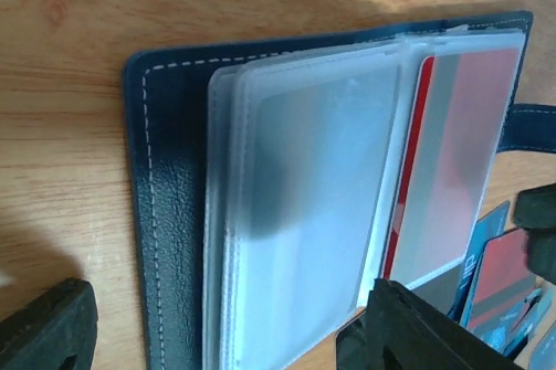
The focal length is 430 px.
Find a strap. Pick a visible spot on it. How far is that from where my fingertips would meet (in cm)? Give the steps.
Where the fingertips would meet: pixel (230, 303), depth ~ 9.5 cm
Strap: pixel (534, 126), depth ~ 17.2 cm
Forward = object depth - fingertip depth = 17.2 - 9.5 = 7.7 cm
Right of the fingertips ~ 12.3 cm
Down from the fingertips ~ -4.3 cm
Total distance = sqrt(forward**2 + right**2 + down**2) = sqrt(7.7**2 + 12.3**2 + (-4.3)**2) = 15.1 cm
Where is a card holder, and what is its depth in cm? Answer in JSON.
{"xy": [166, 82], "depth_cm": 8.6}
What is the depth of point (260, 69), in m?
0.082
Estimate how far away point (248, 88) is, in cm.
8.1
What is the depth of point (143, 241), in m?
0.097
